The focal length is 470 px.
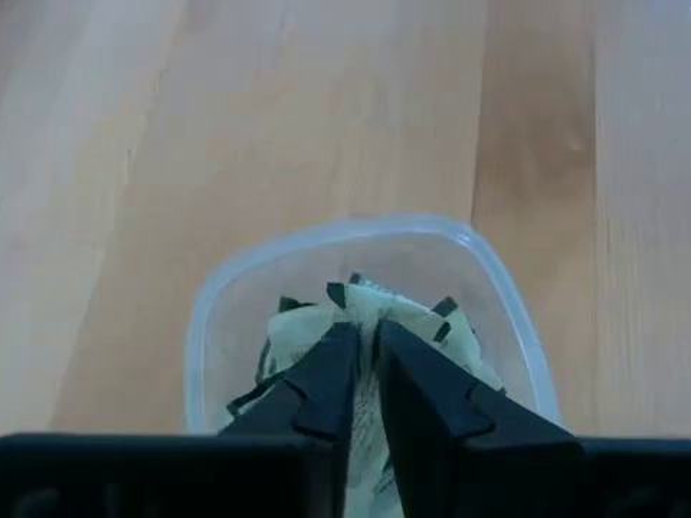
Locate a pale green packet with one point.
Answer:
[366,403]

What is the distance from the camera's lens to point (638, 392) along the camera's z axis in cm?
16.7

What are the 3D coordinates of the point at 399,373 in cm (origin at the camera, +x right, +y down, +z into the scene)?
(1.0, 2.0, 8.3)

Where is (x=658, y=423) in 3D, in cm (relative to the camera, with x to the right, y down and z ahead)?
(10.8, 5.7, 16.4)

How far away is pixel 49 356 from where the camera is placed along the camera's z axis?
15.9 centimetres

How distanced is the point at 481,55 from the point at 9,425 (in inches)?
9.33

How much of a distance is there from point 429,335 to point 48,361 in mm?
138

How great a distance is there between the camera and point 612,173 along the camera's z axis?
0.195 metres

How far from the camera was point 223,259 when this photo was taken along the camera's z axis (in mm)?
174

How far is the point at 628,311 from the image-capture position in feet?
0.579

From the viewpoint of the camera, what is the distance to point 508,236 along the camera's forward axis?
7.21 inches

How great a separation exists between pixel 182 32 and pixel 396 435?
0.199 m

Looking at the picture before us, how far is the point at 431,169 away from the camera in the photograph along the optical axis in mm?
191

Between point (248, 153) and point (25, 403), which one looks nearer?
point (25, 403)

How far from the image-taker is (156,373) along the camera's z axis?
160 millimetres

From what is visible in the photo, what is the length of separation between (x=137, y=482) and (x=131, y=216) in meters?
0.161
